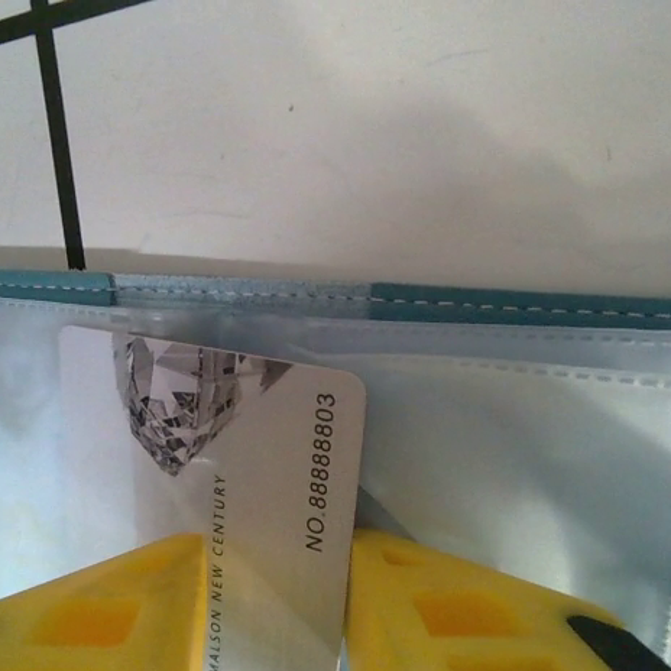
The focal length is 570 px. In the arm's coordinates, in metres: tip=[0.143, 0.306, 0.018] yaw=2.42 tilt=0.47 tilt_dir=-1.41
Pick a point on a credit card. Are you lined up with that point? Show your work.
Credit card: at (232, 434)
Spot straight below the gripper: (272, 563)
Error right in the picture ≈ -0.005 m
Error up in the picture ≈ 0.022 m
Picture right, in the arm's axes = (cos(yaw), sin(yaw)) = (cos(2.42), sin(2.42)) = (-0.751, 0.661)
Picture up, in the arm's axes = (-sin(yaw), cos(yaw)) = (-0.661, -0.751)
Move = error right × picture right + error up × picture up = -0.005 × (-0.751, 0.661) + 0.022 × (-0.661, -0.751) = (-0.011, -0.020) m
New position = tip + move = (0.143, 0.306) + (-0.011, -0.020) = (0.132, 0.286) m
Length of the move = √((-0.011)² + (-0.020)²) = 0.023 m
Lined up (within 0.02 m)? 0.023 ≥ 0.02, so no
